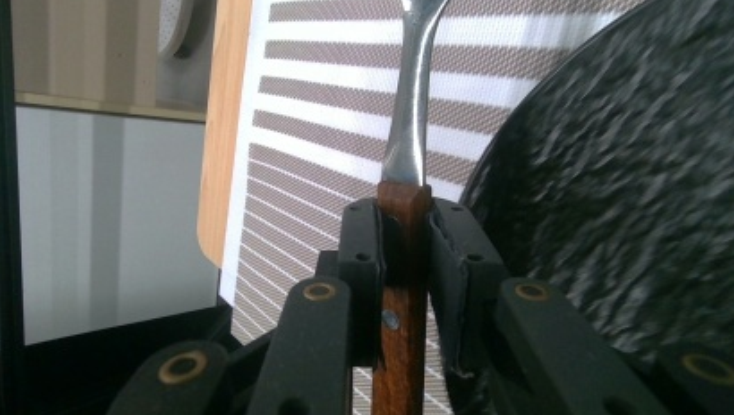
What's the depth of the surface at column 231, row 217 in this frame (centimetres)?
It's 29.7 cm away.
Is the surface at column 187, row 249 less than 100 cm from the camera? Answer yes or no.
No.
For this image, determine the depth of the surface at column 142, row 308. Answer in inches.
Estimated at 49.3 in.
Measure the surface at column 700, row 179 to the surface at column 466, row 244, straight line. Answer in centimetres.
I get 7.4 cm.
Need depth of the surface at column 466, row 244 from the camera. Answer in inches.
Around 3.2 in.
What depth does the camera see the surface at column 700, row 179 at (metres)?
Roughly 0.104 m from the viewpoint.
